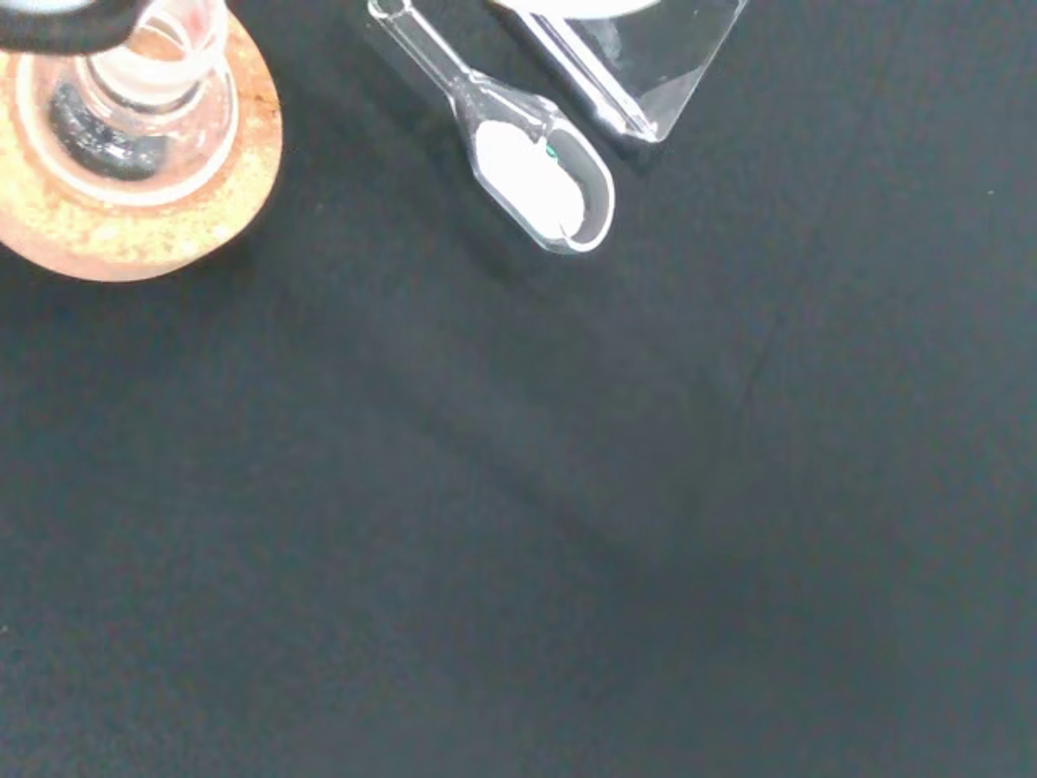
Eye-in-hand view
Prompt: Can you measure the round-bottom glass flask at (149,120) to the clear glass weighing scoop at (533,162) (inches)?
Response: 5.4 inches

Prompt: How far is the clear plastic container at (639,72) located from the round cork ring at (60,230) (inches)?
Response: 8.8 inches

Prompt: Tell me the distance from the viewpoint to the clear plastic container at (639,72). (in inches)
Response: 14.8 inches

